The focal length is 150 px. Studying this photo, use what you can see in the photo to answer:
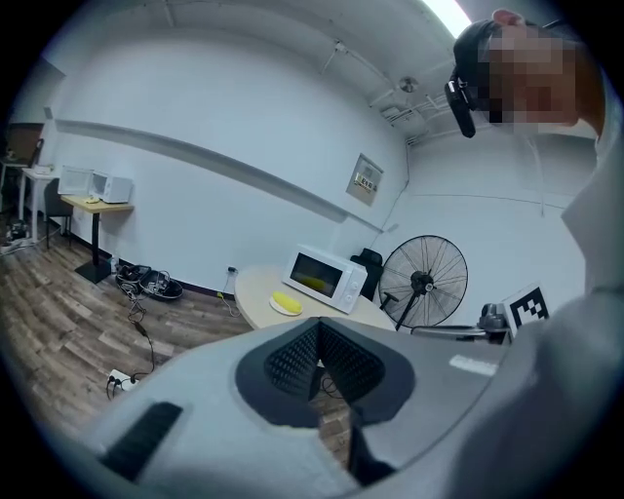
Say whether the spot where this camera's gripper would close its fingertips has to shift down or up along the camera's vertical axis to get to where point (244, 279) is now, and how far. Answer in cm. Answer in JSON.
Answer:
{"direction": "down", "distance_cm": 11.4}

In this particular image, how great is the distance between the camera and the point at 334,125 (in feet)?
4.55

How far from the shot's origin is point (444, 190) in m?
1.40

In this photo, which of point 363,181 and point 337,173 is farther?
point 363,181

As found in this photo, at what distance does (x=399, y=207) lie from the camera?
6.357 ft

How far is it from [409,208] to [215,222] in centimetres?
239.4

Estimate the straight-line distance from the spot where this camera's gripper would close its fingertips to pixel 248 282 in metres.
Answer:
0.70

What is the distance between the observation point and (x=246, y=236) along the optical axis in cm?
149.2

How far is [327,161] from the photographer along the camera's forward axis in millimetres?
1467

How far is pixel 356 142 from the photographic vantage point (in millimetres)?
1532

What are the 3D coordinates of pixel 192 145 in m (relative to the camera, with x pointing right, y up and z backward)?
(-1.132, 0.952, -0.970)

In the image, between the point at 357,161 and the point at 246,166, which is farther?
the point at 357,161

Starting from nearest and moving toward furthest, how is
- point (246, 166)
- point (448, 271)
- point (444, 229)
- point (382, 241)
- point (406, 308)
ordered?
point (448, 271)
point (406, 308)
point (246, 166)
point (444, 229)
point (382, 241)

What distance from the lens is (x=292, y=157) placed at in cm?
133.3

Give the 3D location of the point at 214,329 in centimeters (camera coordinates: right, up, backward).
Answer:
(-88.3, -73.6, -106.6)

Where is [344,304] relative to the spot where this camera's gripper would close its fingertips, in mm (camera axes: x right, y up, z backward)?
(156, -252, -639)

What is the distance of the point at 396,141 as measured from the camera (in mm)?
1747

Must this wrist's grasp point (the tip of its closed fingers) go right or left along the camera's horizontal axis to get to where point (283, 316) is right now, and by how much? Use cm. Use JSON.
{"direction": "left", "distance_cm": 13.2}

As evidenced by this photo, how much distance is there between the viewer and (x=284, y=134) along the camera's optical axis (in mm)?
1241

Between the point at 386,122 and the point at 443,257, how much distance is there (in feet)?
6.59

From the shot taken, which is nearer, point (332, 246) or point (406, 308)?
point (406, 308)

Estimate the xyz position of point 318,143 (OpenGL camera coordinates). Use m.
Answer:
(0.046, 1.114, -1.383)

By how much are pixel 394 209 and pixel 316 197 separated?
1.21 m

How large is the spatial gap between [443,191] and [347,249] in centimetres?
145.1

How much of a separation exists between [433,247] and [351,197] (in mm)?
1049

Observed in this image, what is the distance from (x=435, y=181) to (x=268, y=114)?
2133 millimetres

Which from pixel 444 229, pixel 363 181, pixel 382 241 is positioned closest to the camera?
pixel 444 229
